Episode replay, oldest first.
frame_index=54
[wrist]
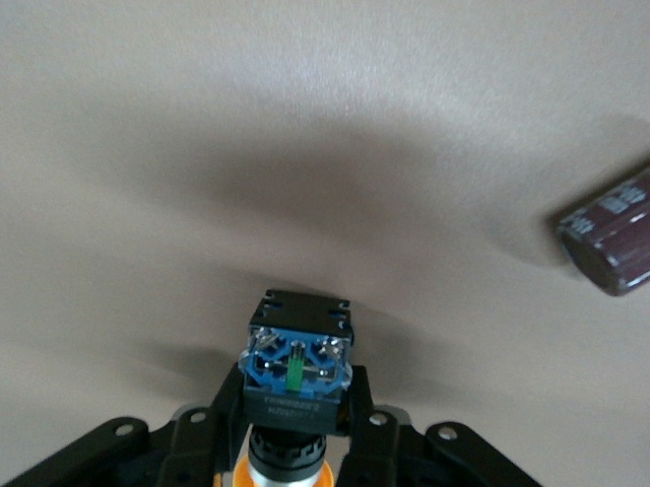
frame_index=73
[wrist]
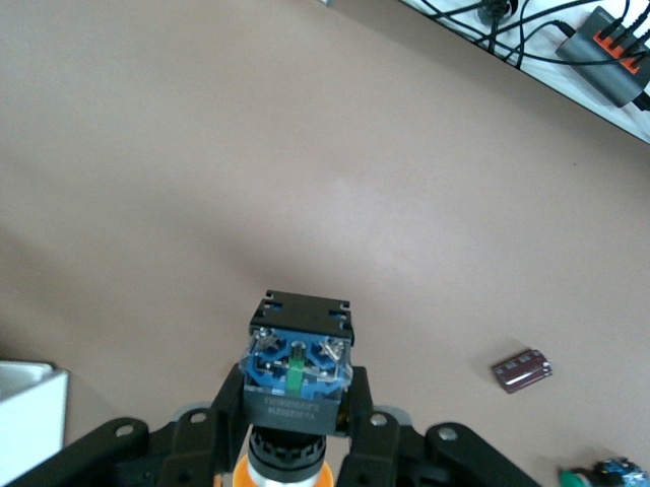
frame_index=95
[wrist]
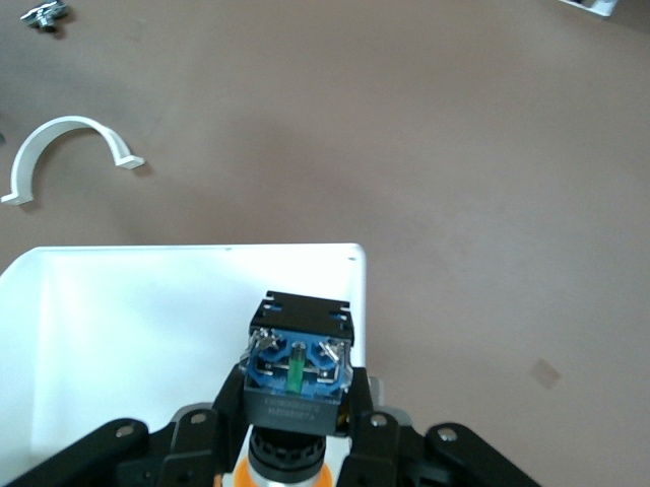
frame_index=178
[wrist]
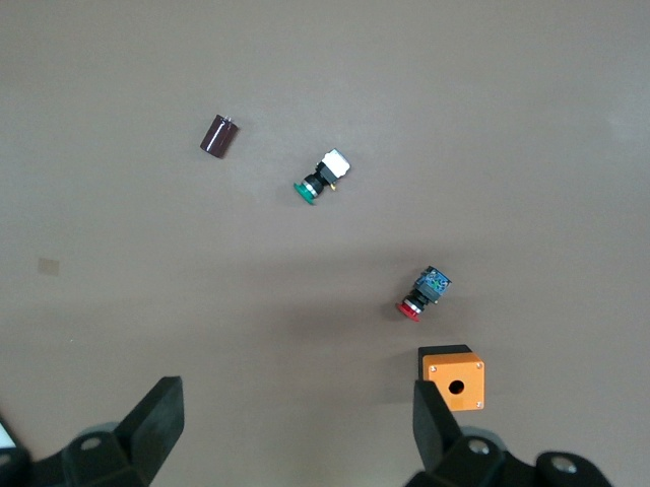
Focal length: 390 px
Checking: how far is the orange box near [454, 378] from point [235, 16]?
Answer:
That's roughly 57.7 cm.
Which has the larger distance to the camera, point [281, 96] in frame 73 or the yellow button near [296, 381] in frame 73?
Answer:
Looks like point [281, 96] in frame 73.
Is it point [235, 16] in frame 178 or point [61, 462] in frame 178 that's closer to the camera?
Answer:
Point [61, 462] in frame 178 is closer to the camera.
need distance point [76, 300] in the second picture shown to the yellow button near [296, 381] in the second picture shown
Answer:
roughly 42.9 cm
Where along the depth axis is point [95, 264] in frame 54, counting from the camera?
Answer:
It's about 15.3 cm away.
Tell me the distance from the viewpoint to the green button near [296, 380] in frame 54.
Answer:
The green button near [296, 380] in frame 54 sits about 12.8 cm away.
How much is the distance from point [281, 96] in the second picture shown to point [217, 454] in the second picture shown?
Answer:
The distance is about 40.0 cm.
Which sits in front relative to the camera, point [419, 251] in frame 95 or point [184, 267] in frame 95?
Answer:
Looks like point [184, 267] in frame 95.
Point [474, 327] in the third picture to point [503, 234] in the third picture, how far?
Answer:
Roughly 11.6 cm in a straight line.
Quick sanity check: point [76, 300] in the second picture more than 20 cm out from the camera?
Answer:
yes
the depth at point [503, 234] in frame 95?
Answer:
Approximately 46.8 cm.
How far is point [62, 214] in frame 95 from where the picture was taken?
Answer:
Close to 54.8 cm.
